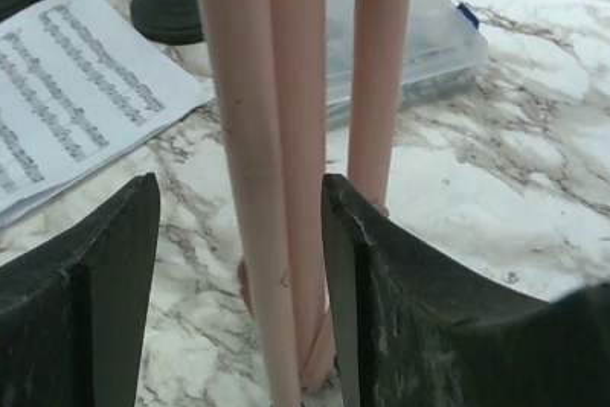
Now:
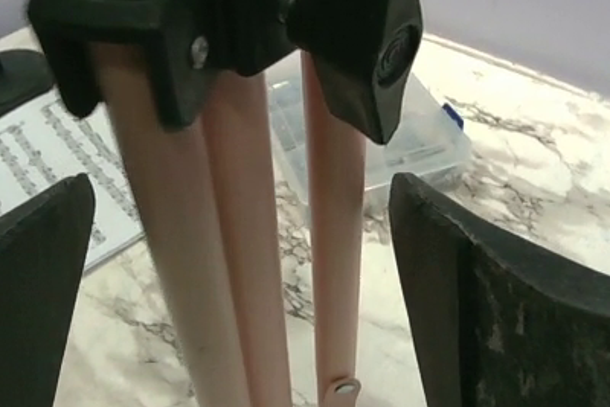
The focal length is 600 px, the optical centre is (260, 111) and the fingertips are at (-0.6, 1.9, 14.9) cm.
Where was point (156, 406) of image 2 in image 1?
[163, 302]
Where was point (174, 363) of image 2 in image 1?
[181, 262]
